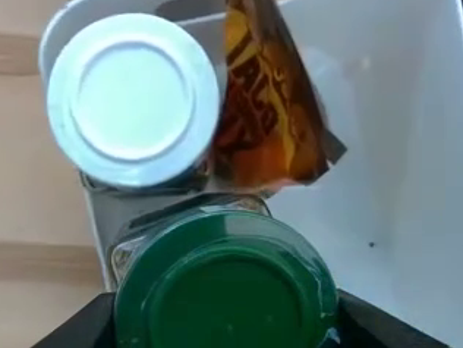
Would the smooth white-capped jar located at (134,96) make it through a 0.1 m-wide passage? yes
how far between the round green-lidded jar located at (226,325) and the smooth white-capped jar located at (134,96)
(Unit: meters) approx. 0.064 m
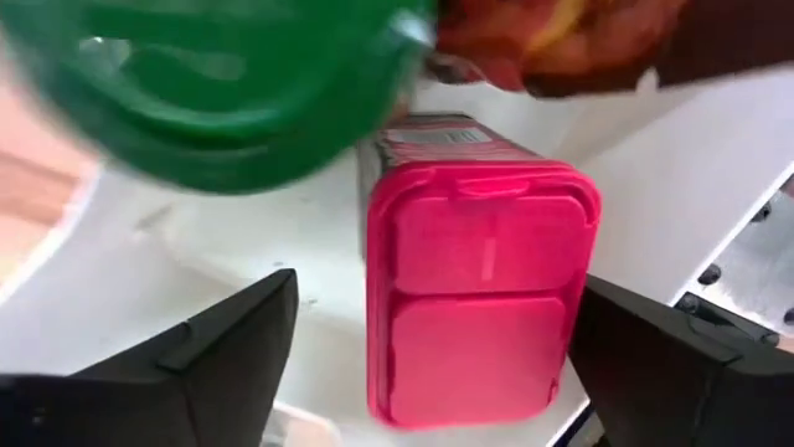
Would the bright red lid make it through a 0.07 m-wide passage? yes
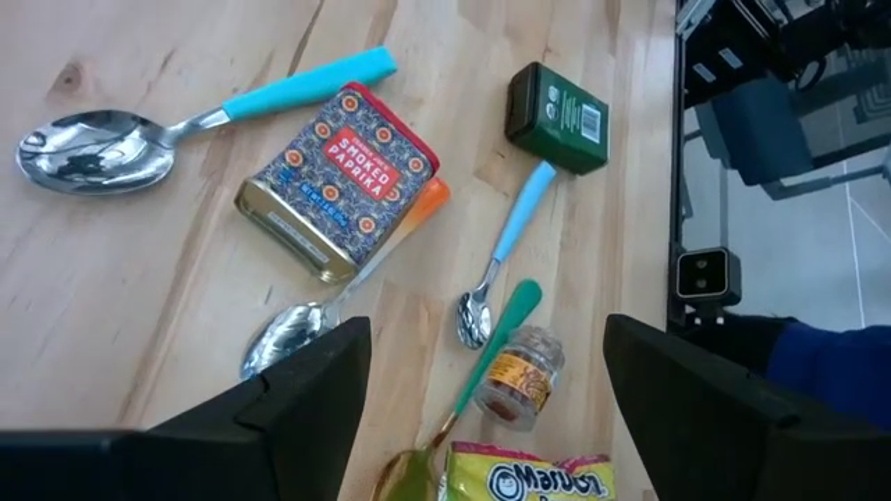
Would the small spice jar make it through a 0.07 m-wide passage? yes
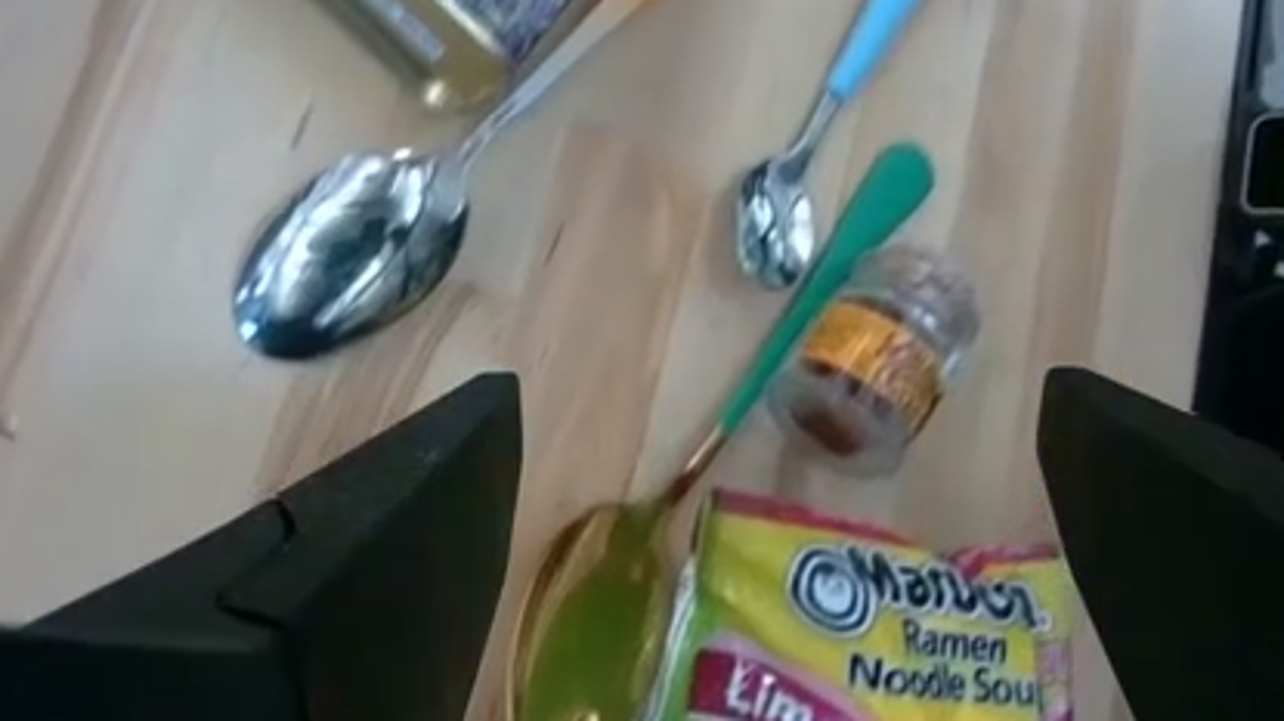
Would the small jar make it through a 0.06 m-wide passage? yes
